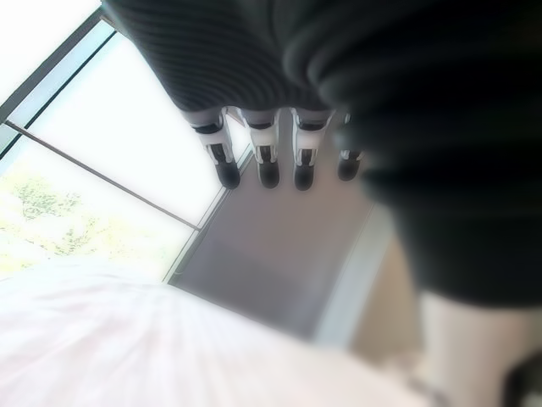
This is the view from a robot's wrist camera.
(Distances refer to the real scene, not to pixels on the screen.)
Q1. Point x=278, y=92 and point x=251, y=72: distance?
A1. My estimate is 0.011 m.

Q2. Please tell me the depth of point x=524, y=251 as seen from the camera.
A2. The depth is 0.062 m.

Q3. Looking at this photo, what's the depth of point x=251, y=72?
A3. 0.076 m or so.

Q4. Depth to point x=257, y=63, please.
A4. Around 0.074 m.

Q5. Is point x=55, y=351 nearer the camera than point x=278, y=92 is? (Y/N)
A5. N

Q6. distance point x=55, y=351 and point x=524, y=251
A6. About 0.198 m.

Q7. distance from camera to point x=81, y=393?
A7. About 0.112 m from the camera.

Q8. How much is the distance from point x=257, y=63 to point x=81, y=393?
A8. Straight line: 0.152 m.

